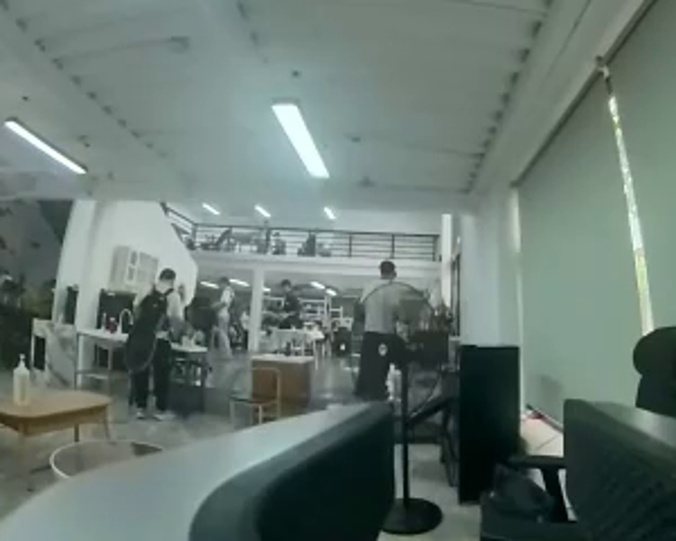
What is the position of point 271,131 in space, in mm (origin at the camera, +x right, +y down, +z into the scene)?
(-728, -1367, 3491)

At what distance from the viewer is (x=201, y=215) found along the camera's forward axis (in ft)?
19.24

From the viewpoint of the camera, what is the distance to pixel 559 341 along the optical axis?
198.8 cm

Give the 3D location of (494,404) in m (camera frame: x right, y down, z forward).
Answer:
(0.971, 0.927, 2.042)

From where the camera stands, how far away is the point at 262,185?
4.83 meters

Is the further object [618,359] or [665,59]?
[618,359]

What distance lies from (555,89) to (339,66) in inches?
62.32

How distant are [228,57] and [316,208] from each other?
272.8 centimetres

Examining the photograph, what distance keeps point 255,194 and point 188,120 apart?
1528 mm

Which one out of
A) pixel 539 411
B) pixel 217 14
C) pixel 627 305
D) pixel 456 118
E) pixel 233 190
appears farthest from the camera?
pixel 233 190

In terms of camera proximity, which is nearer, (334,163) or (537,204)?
(537,204)

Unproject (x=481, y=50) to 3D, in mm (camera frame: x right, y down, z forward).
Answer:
(848, -1497, 1883)

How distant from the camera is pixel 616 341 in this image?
1297mm

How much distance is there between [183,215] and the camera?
6.16 meters

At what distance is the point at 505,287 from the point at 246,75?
2874mm

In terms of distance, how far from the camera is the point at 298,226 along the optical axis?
5398mm

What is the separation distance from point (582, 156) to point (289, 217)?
13.721ft

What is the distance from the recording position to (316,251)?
507.9 centimetres

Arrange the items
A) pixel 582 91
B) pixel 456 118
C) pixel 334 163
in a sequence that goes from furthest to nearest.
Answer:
pixel 334 163
pixel 456 118
pixel 582 91

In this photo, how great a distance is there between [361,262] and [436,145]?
2.10 metres

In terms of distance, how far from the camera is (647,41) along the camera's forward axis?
932mm

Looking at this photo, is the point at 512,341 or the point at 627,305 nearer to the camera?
the point at 627,305

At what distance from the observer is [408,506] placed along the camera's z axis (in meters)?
2.04
